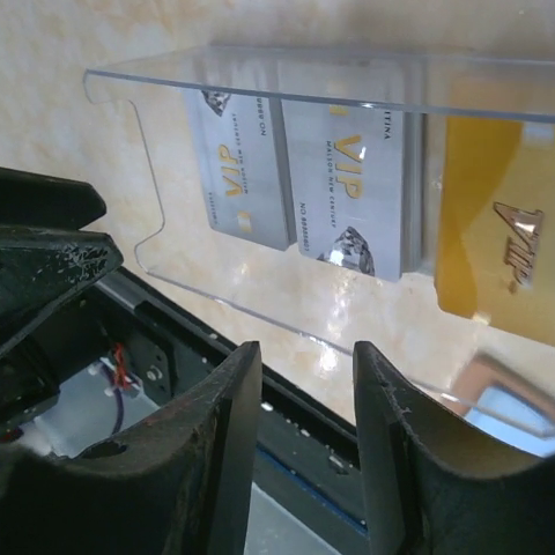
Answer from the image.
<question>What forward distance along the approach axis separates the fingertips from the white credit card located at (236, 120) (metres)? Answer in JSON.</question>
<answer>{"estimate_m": 0.116}</answer>
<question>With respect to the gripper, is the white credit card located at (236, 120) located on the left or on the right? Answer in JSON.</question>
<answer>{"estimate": "left"}</answer>
